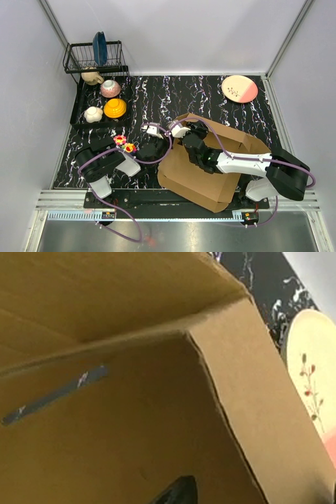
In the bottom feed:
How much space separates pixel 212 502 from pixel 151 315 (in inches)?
2.50

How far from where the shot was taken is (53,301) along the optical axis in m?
0.147

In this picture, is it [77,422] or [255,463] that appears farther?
[77,422]

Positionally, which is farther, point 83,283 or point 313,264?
point 313,264

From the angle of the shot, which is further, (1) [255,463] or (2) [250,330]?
(2) [250,330]

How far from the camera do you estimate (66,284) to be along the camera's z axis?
0.460ft

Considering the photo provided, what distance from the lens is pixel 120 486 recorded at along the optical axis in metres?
0.196

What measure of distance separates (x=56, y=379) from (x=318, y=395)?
423mm

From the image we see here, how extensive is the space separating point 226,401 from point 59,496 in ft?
0.387

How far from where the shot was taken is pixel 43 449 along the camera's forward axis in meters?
0.212

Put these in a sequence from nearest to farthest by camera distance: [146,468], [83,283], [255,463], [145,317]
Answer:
[255,463], [83,283], [145,317], [146,468]

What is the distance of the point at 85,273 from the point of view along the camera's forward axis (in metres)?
0.137

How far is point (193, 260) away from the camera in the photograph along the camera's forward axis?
0.457ft

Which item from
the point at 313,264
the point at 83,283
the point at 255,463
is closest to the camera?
the point at 255,463

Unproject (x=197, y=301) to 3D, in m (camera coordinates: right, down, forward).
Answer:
(0.009, -0.023, 0.157)

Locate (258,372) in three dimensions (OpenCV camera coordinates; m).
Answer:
(0.025, -0.001, 0.138)

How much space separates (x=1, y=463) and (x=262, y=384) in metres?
0.133

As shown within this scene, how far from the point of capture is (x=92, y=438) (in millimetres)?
196

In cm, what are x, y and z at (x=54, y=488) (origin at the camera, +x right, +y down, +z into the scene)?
(-4.5, 4.5, 21.5)

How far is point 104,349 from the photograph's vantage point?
167mm

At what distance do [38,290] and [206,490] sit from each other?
0.263ft

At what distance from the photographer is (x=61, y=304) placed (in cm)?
14.9

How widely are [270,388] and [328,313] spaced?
0.564 m
